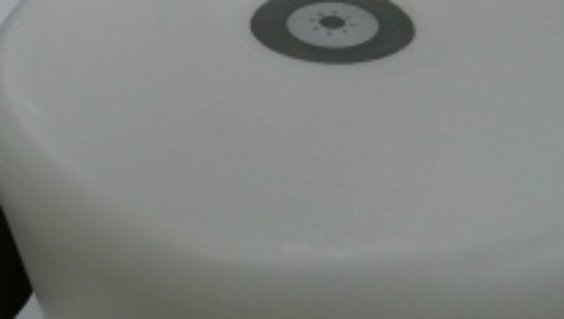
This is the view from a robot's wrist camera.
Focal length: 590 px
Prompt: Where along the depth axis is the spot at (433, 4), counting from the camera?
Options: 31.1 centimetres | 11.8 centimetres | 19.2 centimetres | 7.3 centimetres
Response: 7.3 centimetres

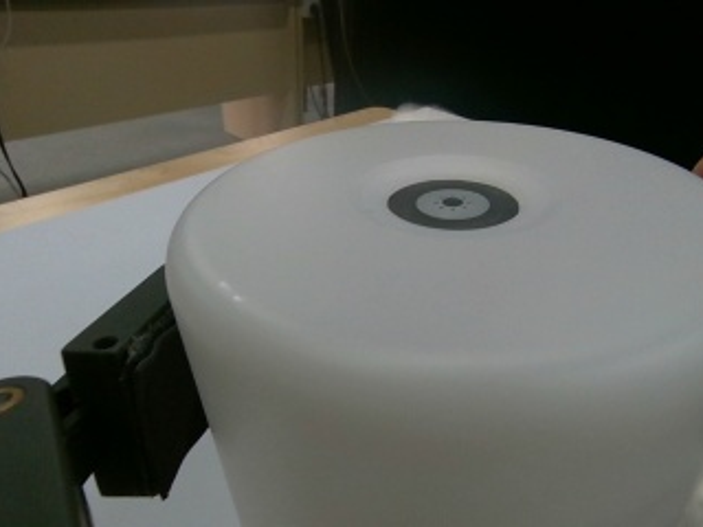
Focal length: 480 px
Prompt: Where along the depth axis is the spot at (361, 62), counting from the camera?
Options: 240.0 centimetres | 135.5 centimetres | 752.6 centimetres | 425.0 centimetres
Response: 135.5 centimetres

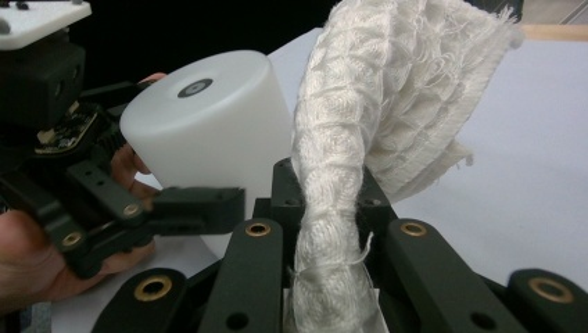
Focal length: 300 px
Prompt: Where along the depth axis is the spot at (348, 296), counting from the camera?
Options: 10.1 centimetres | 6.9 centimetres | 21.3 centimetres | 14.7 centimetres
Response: 6.9 centimetres

